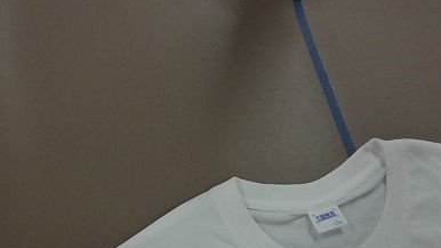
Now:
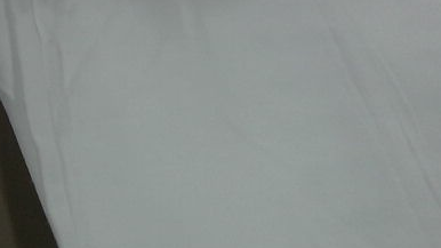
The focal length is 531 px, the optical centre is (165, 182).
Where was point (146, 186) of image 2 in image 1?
out of view
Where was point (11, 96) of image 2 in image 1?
out of view
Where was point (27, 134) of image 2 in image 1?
out of view
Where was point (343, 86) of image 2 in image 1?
out of view
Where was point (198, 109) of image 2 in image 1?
out of view
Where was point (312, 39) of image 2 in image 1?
out of view
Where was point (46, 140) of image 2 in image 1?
out of view
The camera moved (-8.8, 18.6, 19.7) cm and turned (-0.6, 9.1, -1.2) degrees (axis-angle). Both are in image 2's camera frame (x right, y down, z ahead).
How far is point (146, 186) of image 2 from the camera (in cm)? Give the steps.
Same point in image 1: out of view, so can't triangulate
Estimated depth ≈ 20.7 cm
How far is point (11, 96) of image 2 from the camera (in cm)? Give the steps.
Same point in image 1: out of view, so can't triangulate
Estimated depth ≈ 20.9 cm
